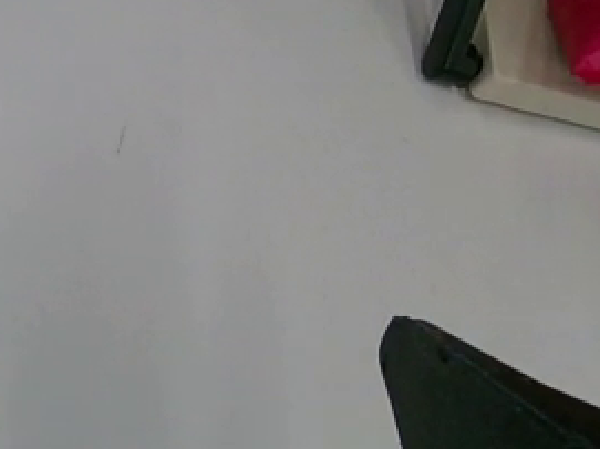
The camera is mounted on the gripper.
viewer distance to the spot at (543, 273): 51.1 centimeters
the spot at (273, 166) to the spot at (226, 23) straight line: 8.9 centimeters
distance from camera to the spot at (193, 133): 44.4 centimeters
